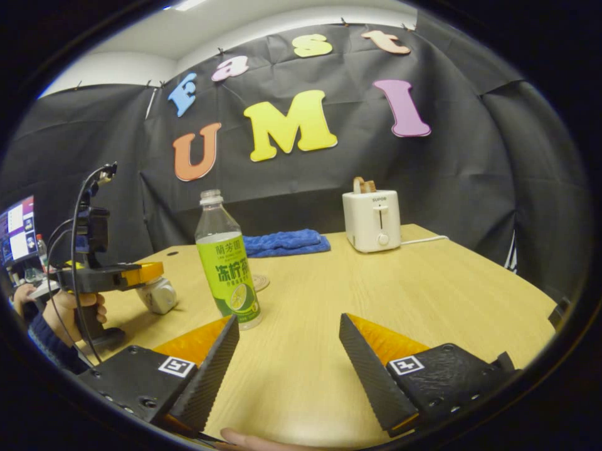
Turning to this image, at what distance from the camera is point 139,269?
22.7cm

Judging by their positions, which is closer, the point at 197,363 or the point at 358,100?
the point at 197,363

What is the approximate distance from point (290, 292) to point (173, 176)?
38.76 inches

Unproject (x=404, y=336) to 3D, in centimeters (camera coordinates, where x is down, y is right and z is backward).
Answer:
(7.7, 6.6, -9.4)

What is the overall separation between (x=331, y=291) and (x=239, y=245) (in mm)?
192

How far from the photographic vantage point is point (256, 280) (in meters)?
0.404

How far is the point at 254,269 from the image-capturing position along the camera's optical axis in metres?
0.498

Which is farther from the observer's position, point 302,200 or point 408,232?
point 302,200

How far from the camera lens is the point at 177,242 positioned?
0.969 m

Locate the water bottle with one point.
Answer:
(226, 265)

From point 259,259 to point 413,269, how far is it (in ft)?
1.373

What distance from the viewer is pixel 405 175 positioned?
634 millimetres

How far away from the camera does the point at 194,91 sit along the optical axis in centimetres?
82.5

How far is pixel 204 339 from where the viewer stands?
9.5 centimetres

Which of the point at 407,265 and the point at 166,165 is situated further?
the point at 166,165

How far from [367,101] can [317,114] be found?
21.9 centimetres

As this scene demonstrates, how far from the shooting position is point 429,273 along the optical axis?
320 mm

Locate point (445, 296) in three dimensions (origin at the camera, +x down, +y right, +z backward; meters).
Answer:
(0.122, 0.227, -0.233)
